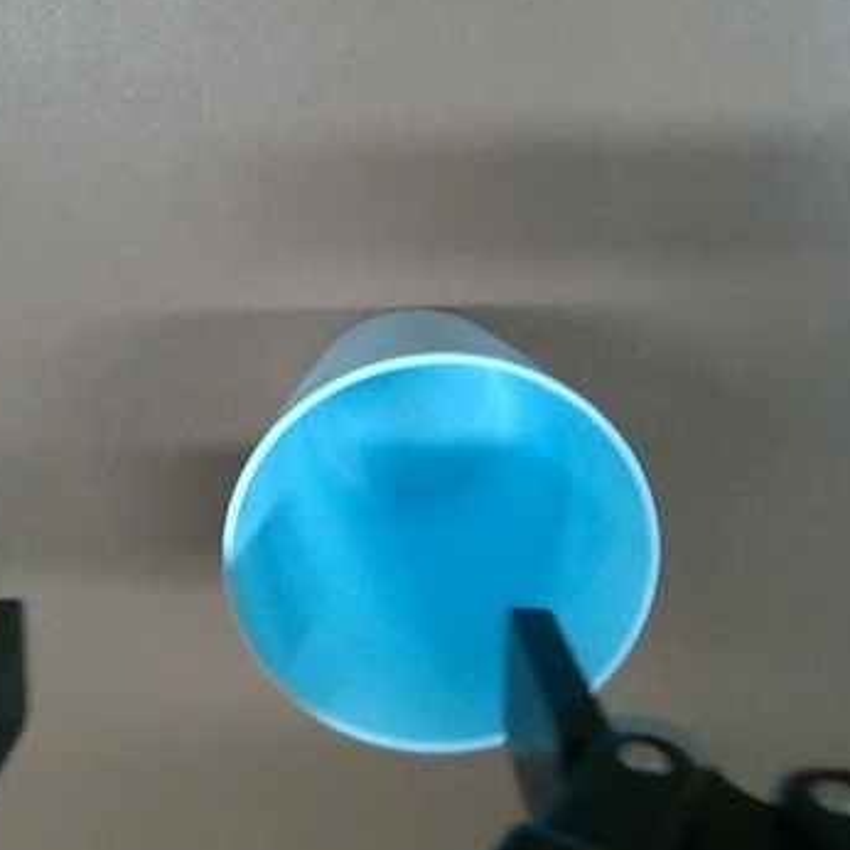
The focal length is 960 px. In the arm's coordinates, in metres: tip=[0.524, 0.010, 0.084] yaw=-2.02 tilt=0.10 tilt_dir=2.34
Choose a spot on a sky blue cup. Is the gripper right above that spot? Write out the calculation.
Sky blue cup: at (443, 546)
Spot straight below the gripper: (275, 608)
Gap right in the picture ≈ 0.037 m
Gap up in the picture ≈ -0.011 m, ignoring height (the point only appears above the landing spot because of the viewpoint)
Picture right, in the arm's axes = (cos(yaw), sin(yaw)) = (cos(-2.02), sin(-2.02)) = (-0.434, -0.901)
Picture up, in the arm's axes = (-sin(yaw), cos(yaw)) = (0.901, -0.434)
Move = gap right × picture right + gap up × picture up = 0.037 × (-0.434, -0.901) + (-0.011) × (0.901, -0.434) = (-0.026, -0.029) m
New position = tip + move = (0.524, 0.010) + (-0.026, -0.029) = (0.498, -0.019) m
Distance to move = √((-0.026)² + (-0.029)²) = 0.039 m
Lined up (within 0.02 m)? 0.039 ≥ 0.02, so no
